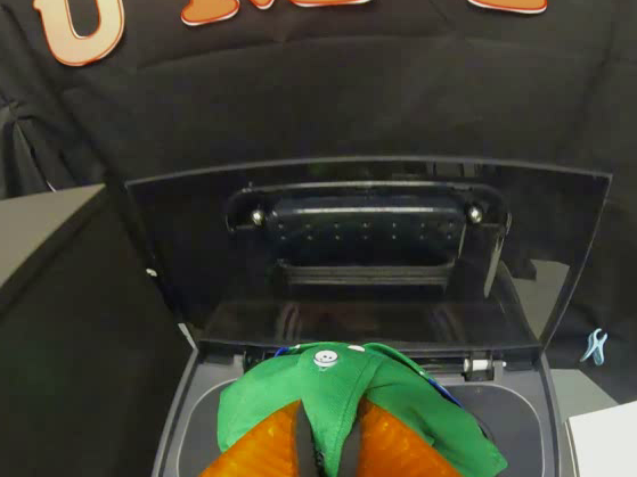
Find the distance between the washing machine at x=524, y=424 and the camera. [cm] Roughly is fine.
27 cm.

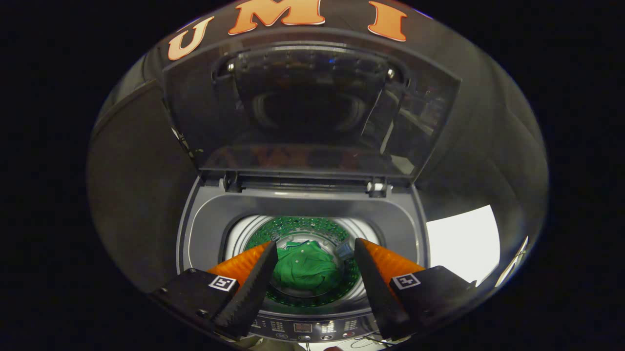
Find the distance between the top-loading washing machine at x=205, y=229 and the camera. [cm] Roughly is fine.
21 cm.

